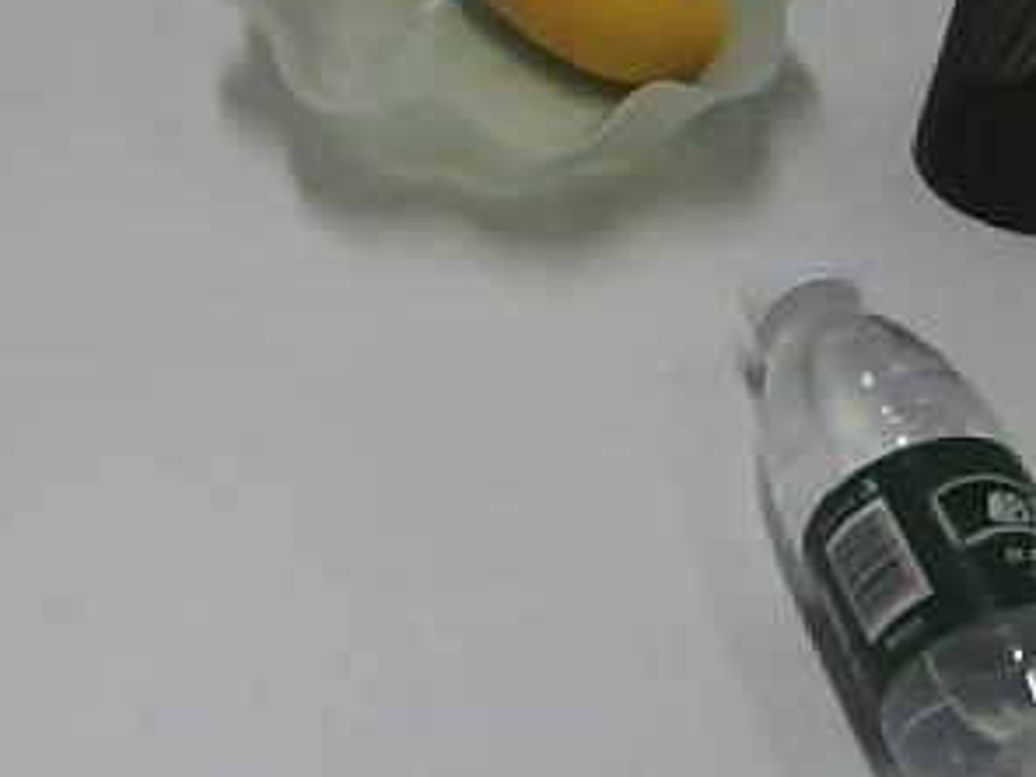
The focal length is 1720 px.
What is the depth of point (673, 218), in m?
0.57
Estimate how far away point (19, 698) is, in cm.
43.2
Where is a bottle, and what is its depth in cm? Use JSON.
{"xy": [1013, 691], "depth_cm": 38.4}
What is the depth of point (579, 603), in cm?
45.9
